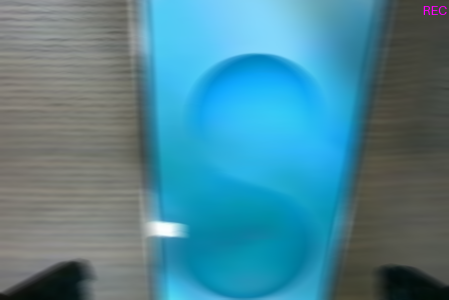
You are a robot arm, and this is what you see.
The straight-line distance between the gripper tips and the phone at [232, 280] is 3.9 centimeters.
